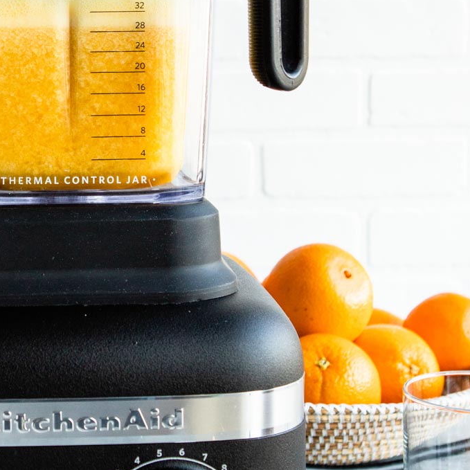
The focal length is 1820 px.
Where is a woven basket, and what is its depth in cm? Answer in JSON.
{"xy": [372, 426], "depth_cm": 108.9}
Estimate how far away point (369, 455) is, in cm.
111.9
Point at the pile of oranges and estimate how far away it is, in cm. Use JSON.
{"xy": [367, 331], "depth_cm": 120.1}
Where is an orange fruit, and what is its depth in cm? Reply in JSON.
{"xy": [322, 291], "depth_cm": 117.4}
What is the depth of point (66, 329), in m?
0.859
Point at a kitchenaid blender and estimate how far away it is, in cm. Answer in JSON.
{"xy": [84, 241], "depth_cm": 88.4}
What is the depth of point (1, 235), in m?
0.882
